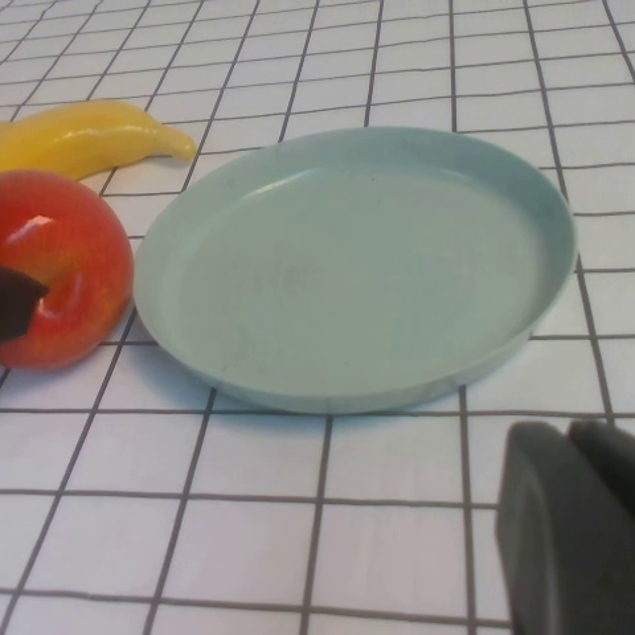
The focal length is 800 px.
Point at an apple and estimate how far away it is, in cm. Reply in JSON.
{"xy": [39, 224], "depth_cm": 32.3}
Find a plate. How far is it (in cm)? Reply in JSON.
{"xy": [361, 270], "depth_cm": 36.4}
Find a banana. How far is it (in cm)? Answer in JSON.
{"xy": [82, 139], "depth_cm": 44.5}
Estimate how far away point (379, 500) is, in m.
0.274
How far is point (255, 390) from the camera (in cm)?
30.2
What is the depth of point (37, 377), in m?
0.355
